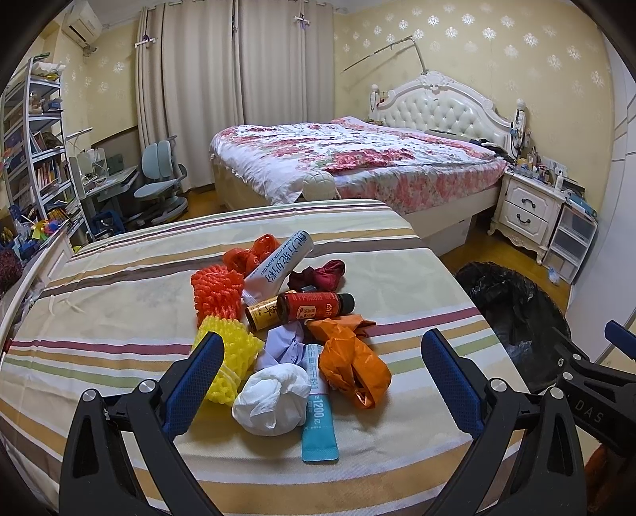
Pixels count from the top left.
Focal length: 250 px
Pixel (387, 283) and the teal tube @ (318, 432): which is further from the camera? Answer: Probably pixel (387, 283).
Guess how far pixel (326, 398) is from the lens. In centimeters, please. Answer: 15.4cm.
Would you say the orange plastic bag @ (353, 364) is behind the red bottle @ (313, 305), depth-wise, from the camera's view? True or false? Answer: false
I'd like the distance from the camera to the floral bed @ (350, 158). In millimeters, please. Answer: 767mm, roughly.
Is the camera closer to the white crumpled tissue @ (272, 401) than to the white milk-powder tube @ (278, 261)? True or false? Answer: true
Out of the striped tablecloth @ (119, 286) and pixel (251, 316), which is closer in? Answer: Going with pixel (251, 316).
